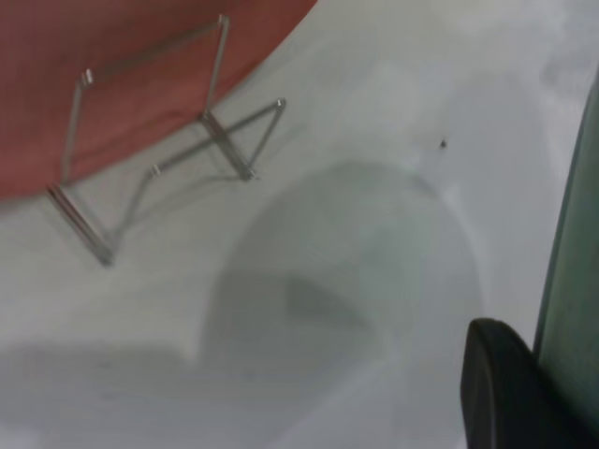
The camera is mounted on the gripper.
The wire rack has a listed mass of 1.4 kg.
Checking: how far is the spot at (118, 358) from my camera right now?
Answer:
10.5in, roughly.
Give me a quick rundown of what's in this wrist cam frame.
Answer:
A wire rack stands on a pale surface with a reddish, round-edged object against it at the top left. A greenish object runs down the right edge next to a black gripper finger. Soft shadows fall across the middle of the surface.
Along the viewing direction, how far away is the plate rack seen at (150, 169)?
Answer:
Its depth is about 11.5in.
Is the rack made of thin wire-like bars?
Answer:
Yes, thin bars
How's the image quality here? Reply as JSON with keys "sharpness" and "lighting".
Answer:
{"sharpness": "soft, slightly blurry", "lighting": "dim, with soft shadows"}
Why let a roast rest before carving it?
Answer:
Resting helps the meat hold on to its juices when you cut it.
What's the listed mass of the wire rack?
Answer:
1.4 kg
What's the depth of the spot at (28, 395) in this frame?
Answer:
Close to 9.9in.
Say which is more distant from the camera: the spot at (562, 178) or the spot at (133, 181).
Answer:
The spot at (562, 178), by depth.
